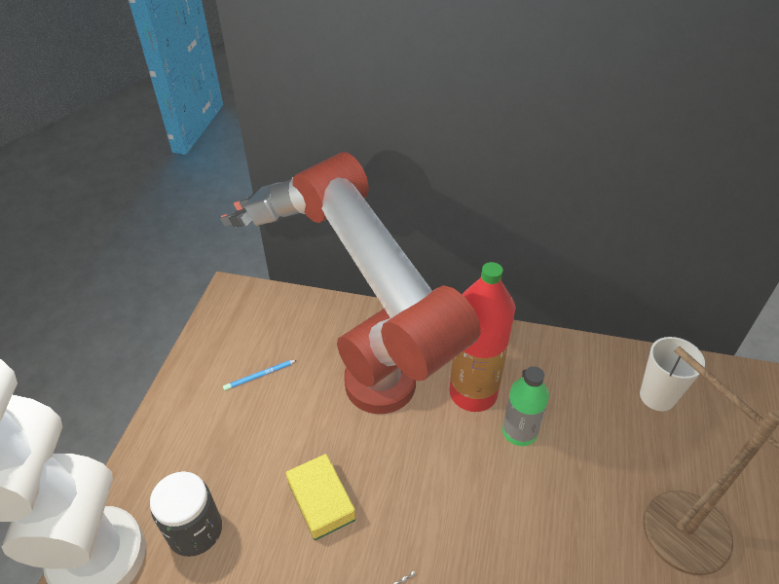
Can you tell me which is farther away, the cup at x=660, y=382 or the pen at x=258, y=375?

pen

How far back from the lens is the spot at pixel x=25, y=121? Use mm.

2854

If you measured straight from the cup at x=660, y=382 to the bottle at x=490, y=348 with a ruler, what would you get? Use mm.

255

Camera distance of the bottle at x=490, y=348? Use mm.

1043

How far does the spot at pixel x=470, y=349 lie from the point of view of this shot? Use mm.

1054

